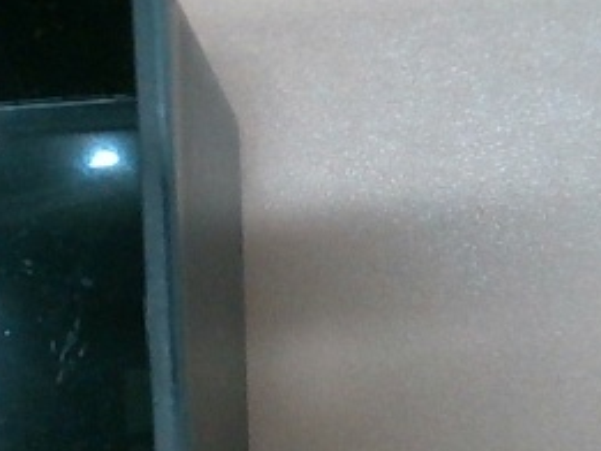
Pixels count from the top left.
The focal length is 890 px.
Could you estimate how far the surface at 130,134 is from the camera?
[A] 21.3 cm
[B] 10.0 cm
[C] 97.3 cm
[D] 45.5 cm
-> A
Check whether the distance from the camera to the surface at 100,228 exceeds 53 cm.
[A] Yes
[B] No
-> B
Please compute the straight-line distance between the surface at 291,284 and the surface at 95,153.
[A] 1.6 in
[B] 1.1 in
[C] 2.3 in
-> C
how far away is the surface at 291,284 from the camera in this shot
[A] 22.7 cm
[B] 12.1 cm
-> A
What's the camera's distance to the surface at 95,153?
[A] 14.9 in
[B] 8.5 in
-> B
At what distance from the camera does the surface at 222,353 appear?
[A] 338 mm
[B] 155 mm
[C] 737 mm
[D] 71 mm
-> B
